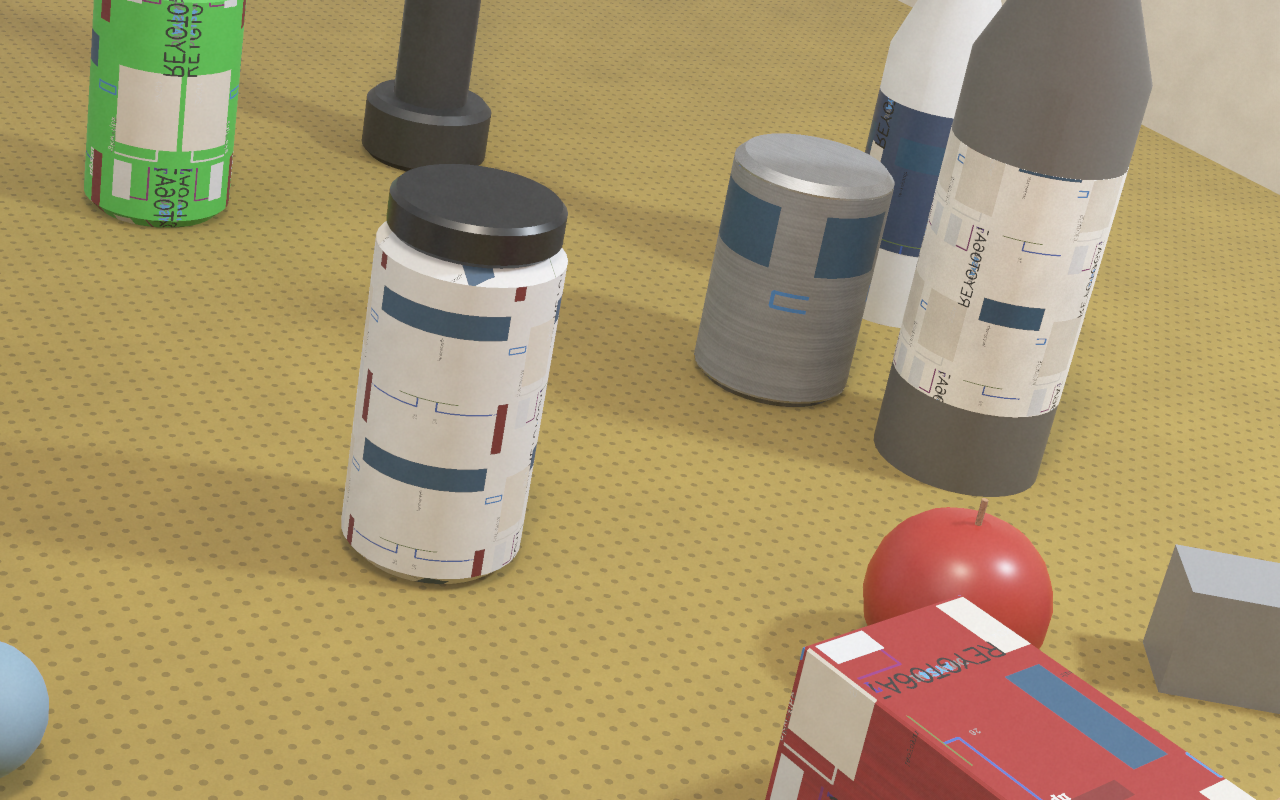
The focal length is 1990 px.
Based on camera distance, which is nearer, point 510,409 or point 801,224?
point 510,409

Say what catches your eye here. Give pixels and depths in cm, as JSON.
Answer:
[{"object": "can", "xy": [792, 269], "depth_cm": 88.8}]

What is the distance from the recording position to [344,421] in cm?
83.6

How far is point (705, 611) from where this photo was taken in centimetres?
75.0

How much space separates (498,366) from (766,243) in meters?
0.23

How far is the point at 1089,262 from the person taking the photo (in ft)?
2.75

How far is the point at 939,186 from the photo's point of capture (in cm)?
85.0

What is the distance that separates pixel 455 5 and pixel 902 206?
0.27 metres

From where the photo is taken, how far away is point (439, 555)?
2.371 ft

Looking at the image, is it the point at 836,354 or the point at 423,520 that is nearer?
the point at 423,520

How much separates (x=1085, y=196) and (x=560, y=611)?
10.99 inches

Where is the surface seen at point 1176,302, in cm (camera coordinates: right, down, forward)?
(30.7, -5.6, 113.7)

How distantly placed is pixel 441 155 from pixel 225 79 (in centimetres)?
16.9

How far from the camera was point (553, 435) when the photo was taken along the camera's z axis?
858 mm

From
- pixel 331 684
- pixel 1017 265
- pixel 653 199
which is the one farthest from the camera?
pixel 653 199

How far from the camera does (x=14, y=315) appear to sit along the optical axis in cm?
87.1

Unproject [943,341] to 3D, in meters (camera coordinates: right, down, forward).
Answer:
(0.130, -0.025, 0.852)

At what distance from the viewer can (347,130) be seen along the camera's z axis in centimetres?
115.5
